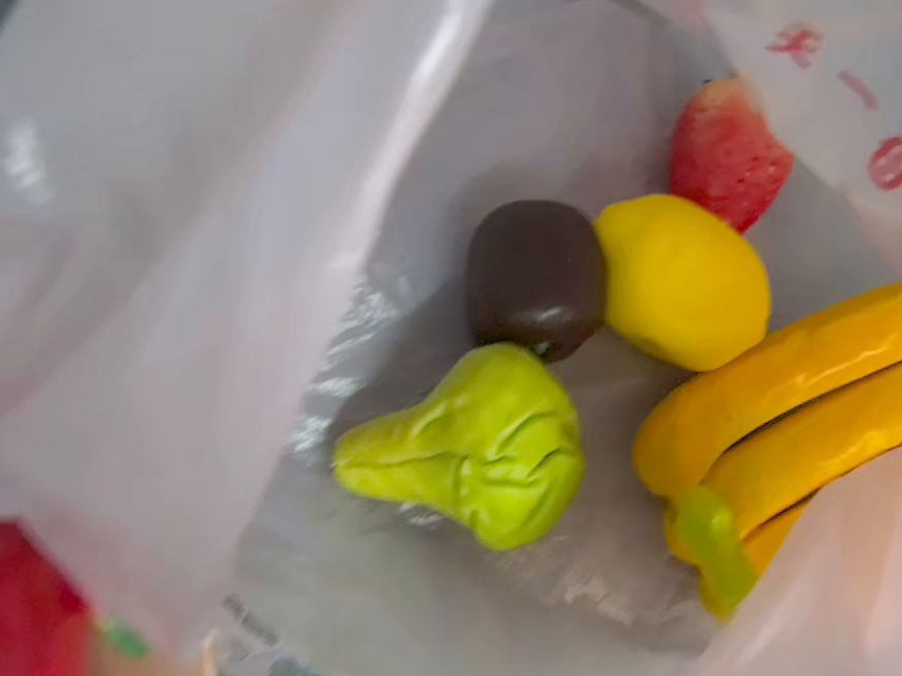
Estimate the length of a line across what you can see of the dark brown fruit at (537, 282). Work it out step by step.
Real size ≈ 5.5 cm
Edges: (463, 282), (607, 282)
Size in pixels = 607 − 463 = 144 px
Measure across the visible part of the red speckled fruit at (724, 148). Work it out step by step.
Real size ≈ 5.7 cm
Edges: (677, 121), (785, 183)
Size in pixels = √((785 − 677)² + (183 − 121)²) = 125 px
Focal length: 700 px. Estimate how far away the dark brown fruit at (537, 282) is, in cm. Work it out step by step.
Distance = focal length × real size / size in pixels = 700 × 5.5 / 144 = 26.7 cm
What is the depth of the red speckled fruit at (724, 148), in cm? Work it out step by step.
Distance = focal length × real size / size in pixels = 700 × 5.7 / 125 = 31.9 cm
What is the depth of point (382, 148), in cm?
7.1
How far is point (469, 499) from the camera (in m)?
0.243
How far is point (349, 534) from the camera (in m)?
0.268
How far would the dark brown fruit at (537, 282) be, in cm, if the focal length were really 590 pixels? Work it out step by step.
Distance = focal length × real size / size in pixels = 590 × 5.5 / 144 = 22.5 cm
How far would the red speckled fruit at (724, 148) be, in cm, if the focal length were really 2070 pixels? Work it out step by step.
Distance = focal length × real size / size in pixels = 2070 × 5.7 / 125 = 94.4 cm
